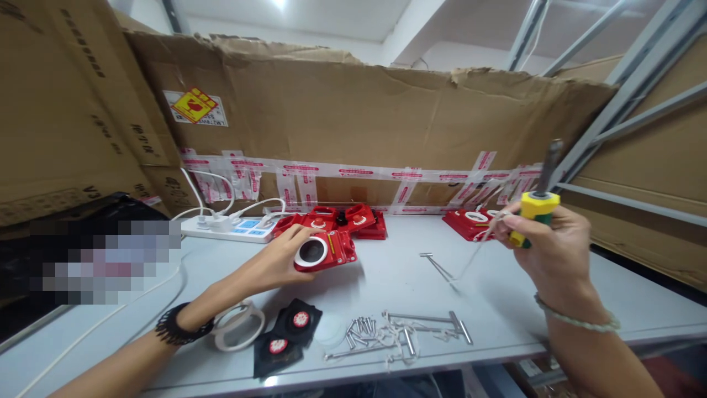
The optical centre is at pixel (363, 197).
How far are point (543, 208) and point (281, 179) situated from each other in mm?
468

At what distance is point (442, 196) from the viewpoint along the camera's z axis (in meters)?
0.53

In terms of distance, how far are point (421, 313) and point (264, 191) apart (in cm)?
47.8

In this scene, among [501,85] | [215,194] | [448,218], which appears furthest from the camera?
[448,218]

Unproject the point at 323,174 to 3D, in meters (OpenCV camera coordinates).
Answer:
(-0.099, -0.077, 0.431)

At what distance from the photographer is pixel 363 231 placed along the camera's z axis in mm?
438

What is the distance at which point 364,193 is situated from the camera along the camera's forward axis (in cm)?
49.1

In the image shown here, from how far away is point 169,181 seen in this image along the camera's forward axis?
16.77 inches

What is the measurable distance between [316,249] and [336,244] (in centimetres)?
3.1

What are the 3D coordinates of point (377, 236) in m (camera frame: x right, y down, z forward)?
(0.034, 0.128, 0.431)

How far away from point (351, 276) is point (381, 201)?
27.8 cm

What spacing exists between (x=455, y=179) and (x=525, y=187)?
27.7cm

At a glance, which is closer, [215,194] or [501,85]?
[501,85]

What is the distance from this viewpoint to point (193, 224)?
419mm

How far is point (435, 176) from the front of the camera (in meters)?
0.46

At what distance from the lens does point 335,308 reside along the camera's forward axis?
266 millimetres

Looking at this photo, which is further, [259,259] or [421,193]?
[421,193]

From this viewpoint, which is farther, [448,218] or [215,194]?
[448,218]

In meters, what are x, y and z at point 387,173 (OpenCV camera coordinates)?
(0.060, -0.081, 0.437)

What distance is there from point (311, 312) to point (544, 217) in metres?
0.32

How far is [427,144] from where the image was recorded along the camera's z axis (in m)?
0.41

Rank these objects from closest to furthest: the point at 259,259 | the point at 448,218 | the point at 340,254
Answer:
the point at 259,259
the point at 340,254
the point at 448,218

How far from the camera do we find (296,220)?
42.2cm
